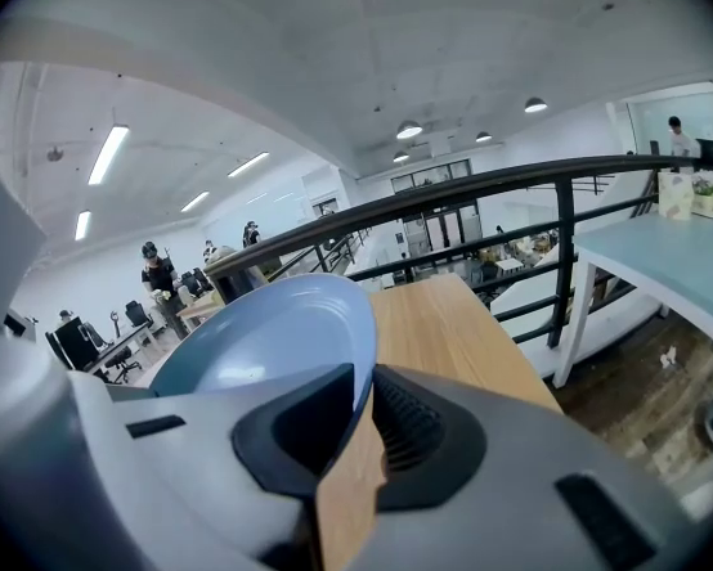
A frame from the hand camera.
1. What depth would a depth sensor at the camera report for point 449,238? In metres, please.
approximately 6.28 m
2. Point to the large plate.
269,340
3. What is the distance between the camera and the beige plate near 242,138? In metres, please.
I don't see the beige plate anywhere in the frame.
